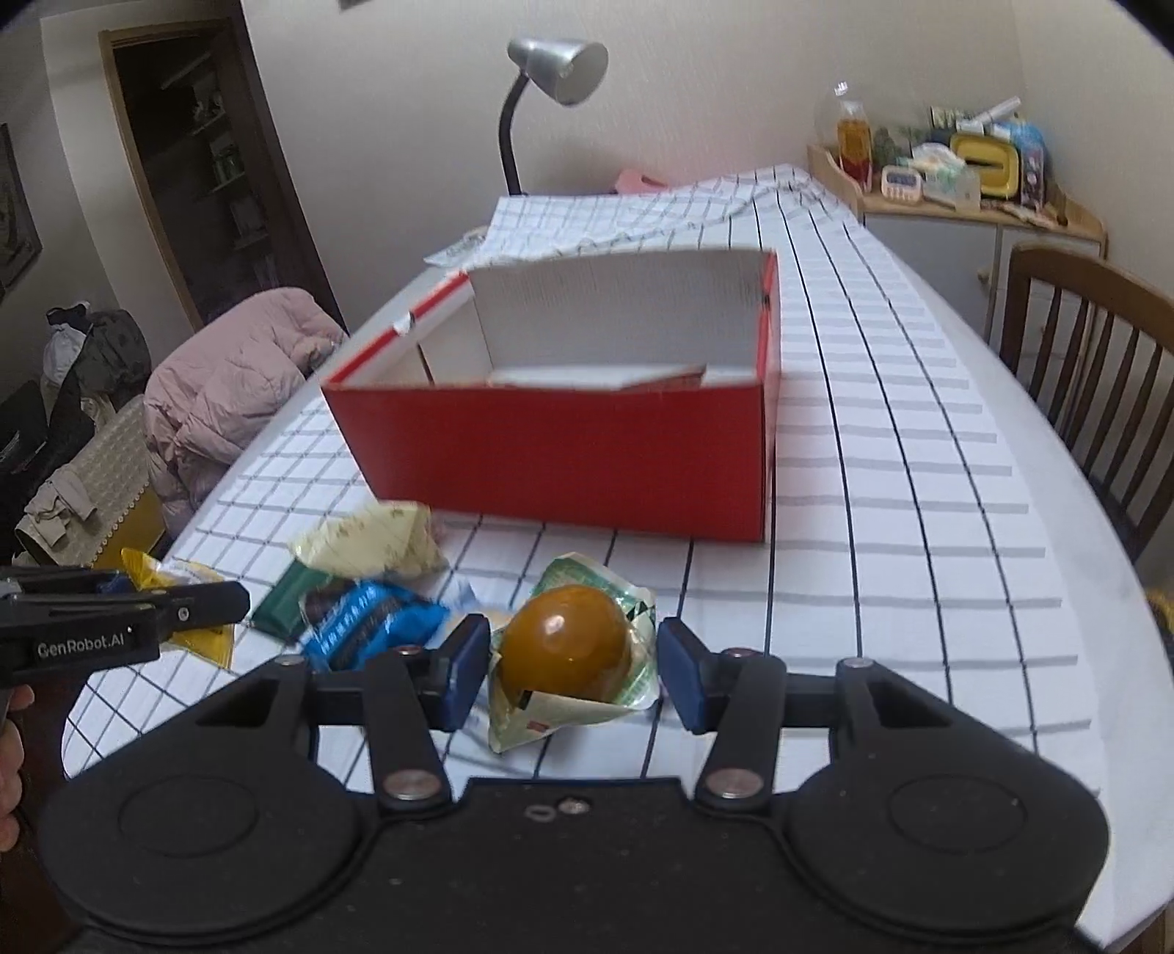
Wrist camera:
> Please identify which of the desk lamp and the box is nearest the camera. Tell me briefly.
Of the desk lamp and the box, nearest the camera position is the box.
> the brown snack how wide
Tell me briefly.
The width across the brown snack works out to 34 millimeters.
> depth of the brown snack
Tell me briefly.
From the viewpoint of this photo, the brown snack is 134 millimeters away.
